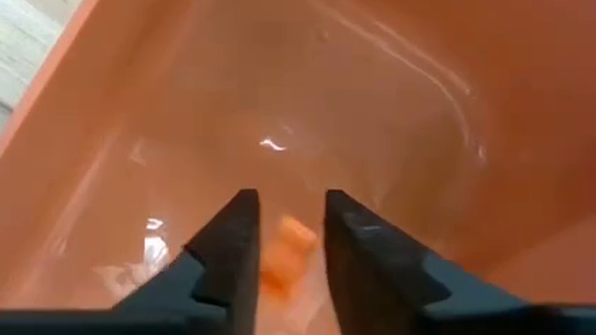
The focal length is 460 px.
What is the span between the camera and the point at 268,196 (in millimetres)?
154

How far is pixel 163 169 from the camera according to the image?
0.483 feet

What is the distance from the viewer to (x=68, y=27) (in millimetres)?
95

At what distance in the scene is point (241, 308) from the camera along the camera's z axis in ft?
0.223

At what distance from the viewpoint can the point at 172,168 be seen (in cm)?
14.8

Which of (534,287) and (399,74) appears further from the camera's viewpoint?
(399,74)

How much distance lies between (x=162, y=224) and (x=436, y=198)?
9.3 cm

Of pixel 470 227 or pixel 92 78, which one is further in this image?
pixel 470 227

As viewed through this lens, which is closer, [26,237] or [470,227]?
[26,237]

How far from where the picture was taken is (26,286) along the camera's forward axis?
0.141 m

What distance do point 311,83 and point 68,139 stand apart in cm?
7.8

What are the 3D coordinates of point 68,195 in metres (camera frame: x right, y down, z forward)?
(-0.072, 0.009, 0.139)

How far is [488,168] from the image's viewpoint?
16.1 cm

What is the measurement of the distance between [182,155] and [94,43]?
51 mm

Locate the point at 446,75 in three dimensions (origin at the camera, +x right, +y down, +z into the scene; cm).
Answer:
(4.9, -3.1, 15.7)

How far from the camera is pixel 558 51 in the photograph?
0.391ft

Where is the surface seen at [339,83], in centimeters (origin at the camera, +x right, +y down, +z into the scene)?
(1.4, -2.8, 15.5)

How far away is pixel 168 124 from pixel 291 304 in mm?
72

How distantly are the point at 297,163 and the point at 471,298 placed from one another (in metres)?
0.096

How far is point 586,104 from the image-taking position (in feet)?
0.405

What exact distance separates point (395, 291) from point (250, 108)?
94 mm
